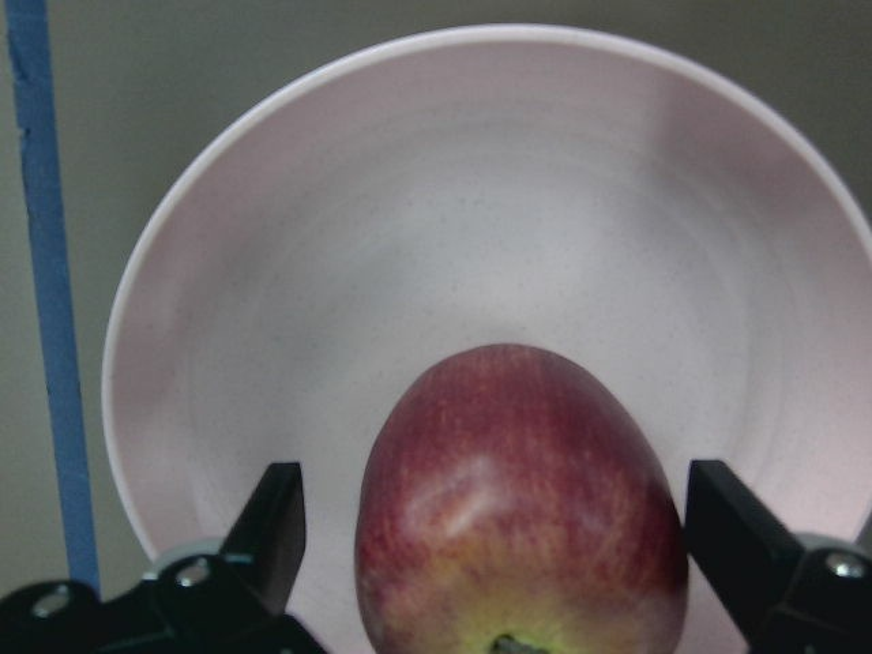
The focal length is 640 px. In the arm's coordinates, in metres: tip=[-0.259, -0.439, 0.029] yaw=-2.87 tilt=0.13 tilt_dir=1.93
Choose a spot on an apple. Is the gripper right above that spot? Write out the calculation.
Apple: at (519, 525)
Where the gripper would land: (492, 479)
Offset right in the image ≈ 0.002 m
Offset up in the image ≈ 0.019 m (measured in the arm's xy plane; from this camera angle, the point appears below the landing spot)
Image right, in the arm's axes = (cos(yaw), sin(yaw)) = (cos(-2.87), sin(-2.87)) = (-0.963, -0.268)
Image up, in the arm's axes = (-sin(yaw), cos(yaw)) = (0.268, -0.963)
Move = offset right × image right + offset up × image up = 0.002 × (-0.963, -0.268) + 0.019 × (0.268, -0.963) = (0.003, -0.019) m
New position = tip + move = (-0.259, -0.439) + (0.003, -0.019) = (-0.256, -0.458) m
Length of the move = √(0.003² + (-0.019)²) = 0.019 m
Lined up (within 0.02 m)? 0.019 < 0.02, so yes
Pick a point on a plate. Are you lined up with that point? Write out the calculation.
Plate: at (570, 191)
Where the gripper would land: (492, 479)
Offset right in the image ≈ 0.020 m
Offset up in the image ≈ 0.068 m
Image right, in the arm's axes = (cos(yaw), sin(yaw)) = (cos(-2.87), sin(-2.87)) = (-0.963, -0.268)
Image up, in the arm's axes = (-sin(yaw), cos(yaw)) = (0.268, -0.963)
Move = offset right × image right + offset up × image up = 0.020 × (-0.963, -0.268) + 0.068 × (0.268, -0.963) = (-0.001, -0.071) m
New position = tip + move = (-0.259, -0.439) + (-0.001, -0.071) = (-0.260, -0.510) m
Length of the move = √((-0.001)² + (-0.071)²) = 0.071 m
Lined up (within 0.02 m)? 0.071 ≥ 0.02, so no
